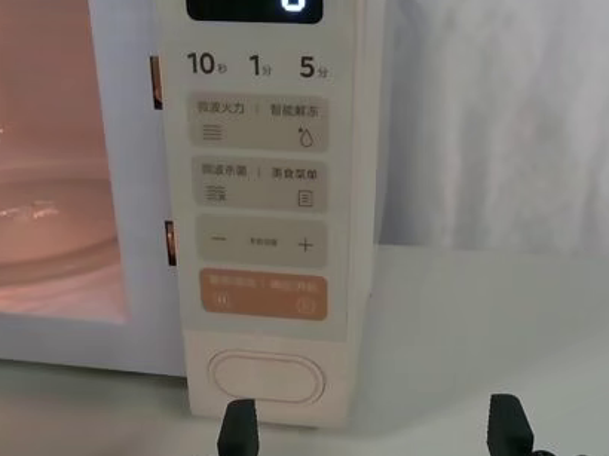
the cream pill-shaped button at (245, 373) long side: 2.3 inches
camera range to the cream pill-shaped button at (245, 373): 11.3 inches
